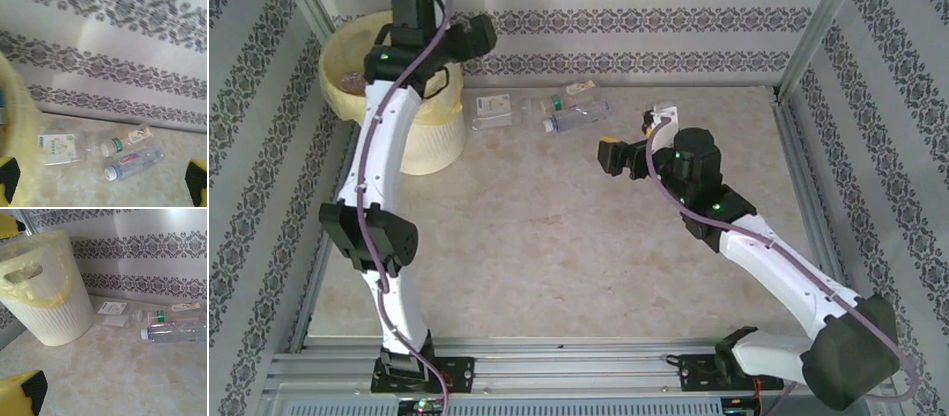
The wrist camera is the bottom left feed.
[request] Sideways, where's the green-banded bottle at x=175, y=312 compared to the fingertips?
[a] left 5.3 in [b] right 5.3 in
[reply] b
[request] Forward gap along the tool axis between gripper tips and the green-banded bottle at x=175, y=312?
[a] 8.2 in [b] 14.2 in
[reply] b
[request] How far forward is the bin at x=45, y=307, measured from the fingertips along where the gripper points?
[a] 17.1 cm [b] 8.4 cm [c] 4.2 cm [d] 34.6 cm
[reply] d
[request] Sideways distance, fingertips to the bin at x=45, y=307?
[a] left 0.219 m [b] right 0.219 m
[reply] a
